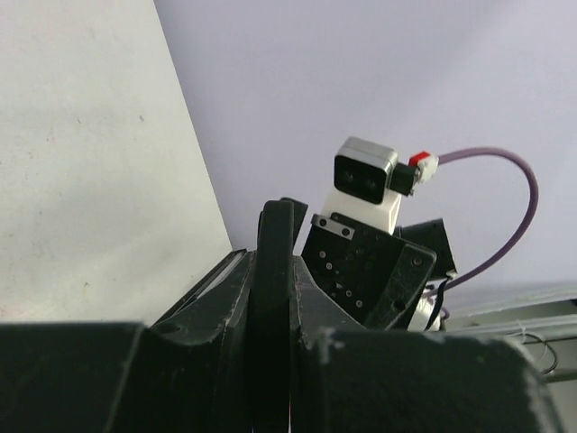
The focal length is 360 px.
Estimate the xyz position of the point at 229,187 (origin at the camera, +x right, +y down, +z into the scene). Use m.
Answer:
(-0.139, -0.082, 0.868)

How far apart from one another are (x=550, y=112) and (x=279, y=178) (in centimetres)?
57.8

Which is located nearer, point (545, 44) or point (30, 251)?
point (30, 251)

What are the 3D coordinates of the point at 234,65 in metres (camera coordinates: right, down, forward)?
(-0.115, -0.345, 0.784)

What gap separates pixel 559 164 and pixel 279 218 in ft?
2.772

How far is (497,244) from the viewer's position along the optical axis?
814 millimetres

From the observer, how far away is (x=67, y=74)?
480mm

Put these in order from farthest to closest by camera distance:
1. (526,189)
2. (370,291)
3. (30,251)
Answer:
1. (526,189)
2. (30,251)
3. (370,291)

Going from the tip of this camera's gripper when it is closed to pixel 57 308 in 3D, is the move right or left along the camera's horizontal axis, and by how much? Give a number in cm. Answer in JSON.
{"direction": "left", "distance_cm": 25.4}

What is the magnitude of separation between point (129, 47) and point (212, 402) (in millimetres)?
711

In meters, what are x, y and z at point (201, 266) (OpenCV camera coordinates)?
(-0.169, 0.091, 0.707)

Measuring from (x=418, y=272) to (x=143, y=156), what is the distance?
51.3 centimetres

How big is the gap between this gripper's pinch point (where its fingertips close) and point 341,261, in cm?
13.7

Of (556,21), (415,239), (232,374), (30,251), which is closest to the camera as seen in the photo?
(232,374)

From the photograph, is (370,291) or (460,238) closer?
(370,291)

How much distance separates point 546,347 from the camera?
0.719 meters

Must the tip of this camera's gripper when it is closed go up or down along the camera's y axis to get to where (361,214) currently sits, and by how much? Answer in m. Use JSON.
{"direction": "up", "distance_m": 0.022}

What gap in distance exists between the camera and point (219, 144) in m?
0.840

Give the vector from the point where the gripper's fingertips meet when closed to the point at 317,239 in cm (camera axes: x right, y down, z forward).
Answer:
(3.0, -0.2, 14.0)

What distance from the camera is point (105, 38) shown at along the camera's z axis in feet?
1.864

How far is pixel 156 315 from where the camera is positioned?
0.552 m

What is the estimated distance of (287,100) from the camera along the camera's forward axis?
0.786 metres

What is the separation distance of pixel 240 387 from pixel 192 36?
2.805 feet

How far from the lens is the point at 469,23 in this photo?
685 mm

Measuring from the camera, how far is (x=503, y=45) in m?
0.687

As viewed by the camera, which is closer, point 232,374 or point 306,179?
point 232,374

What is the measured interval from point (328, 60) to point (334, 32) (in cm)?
5.7
